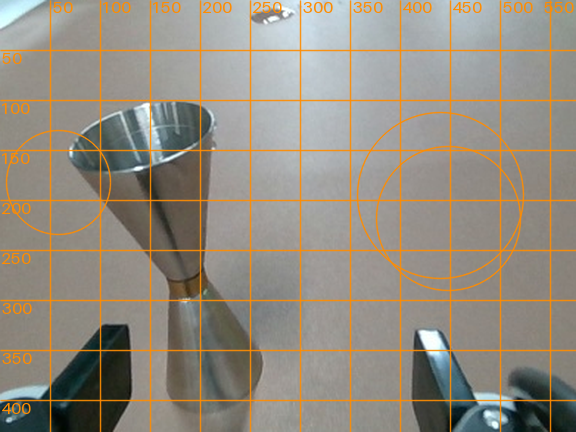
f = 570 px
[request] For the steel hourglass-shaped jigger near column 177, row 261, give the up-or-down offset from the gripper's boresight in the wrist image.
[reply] up: 0.8in
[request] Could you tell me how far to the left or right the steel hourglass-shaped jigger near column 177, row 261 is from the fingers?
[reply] left: 1.4in
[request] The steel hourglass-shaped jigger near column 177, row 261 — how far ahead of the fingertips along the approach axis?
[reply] ~1.5in
